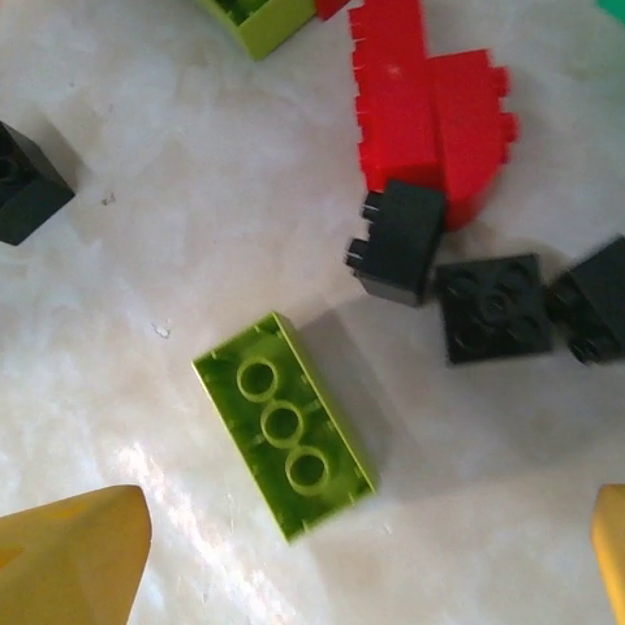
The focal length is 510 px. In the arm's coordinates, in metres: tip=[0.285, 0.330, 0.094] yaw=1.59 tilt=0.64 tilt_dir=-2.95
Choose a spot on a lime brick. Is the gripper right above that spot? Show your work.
Lime brick: pixel (284, 423)
Where the gripper would land: (400, 466)
Error right in the image ≈ -0.036 m
Error up in the image ≈ 0.014 m
Image right, in the arm's axes = (cos(yaw), sin(yaw)) = (cos(1.59), sin(1.59)) = (-0.019, 1.000)
Image up, in the arm's axes = (-sin(yaw), cos(yaw)) = (-1.000, -0.019)
Move = error right · image right + error up · image up = -0.036 · (-0.019, 1.000) + 0.014 · (-1.000, -0.019) = (-0.013, -0.036) m
Goal = tip + move = (0.285, 0.330) + (-0.013, -0.036) = (0.272, 0.294) m
Length of the move = √((-0.013)² + (-0.036)²) = 0.038 m
Lined up (within 0.02 m)? 0.038 ≥ 0.02, so no
